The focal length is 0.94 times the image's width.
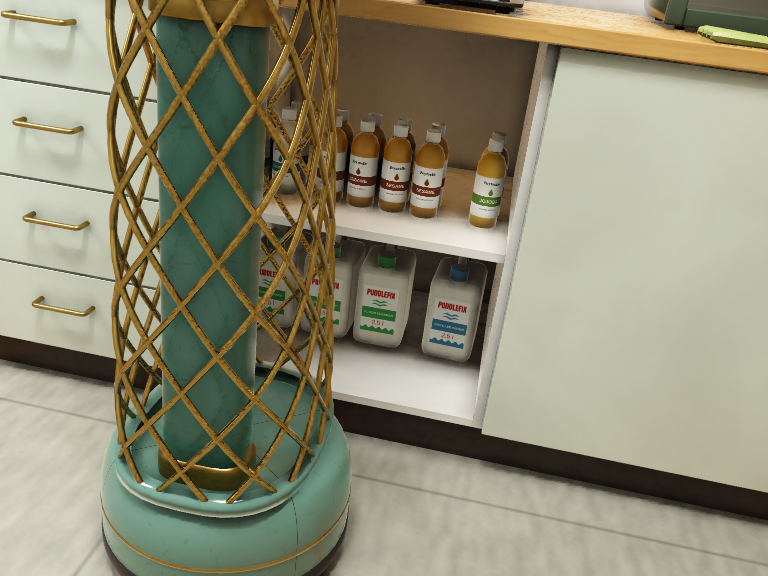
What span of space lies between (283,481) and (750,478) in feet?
2.827

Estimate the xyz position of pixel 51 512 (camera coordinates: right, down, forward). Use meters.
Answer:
(-0.562, 0.380, 1.224)

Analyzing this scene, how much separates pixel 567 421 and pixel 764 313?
1.257ft

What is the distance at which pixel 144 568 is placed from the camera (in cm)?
104.6

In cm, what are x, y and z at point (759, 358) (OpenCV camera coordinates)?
(63.5, 11.9, 122.4)

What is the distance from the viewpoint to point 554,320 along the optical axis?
126.6 cm

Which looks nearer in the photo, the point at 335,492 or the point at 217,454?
the point at 217,454

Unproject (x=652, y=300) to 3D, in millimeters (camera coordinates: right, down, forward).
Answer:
(452, 21, 1218)

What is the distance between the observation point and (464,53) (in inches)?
64.71

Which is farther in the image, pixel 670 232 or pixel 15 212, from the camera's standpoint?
pixel 15 212

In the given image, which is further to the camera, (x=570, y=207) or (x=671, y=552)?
(x=671, y=552)

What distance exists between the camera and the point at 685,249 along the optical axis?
117.3 cm

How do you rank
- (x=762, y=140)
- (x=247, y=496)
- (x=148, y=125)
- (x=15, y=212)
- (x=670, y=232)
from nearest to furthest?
(x=247, y=496)
(x=762, y=140)
(x=670, y=232)
(x=148, y=125)
(x=15, y=212)

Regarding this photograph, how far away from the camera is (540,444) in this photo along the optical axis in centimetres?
137.3

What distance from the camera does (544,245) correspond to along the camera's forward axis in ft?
3.985

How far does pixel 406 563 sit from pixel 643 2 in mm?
1234

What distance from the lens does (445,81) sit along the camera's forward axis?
5.499 feet

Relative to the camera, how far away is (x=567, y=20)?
1.140 metres

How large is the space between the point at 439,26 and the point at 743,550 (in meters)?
1.075

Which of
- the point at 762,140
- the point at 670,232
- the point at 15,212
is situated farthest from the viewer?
the point at 15,212

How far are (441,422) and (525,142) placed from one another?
573 millimetres

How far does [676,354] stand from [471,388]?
42.2cm

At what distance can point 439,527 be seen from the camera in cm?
129.4
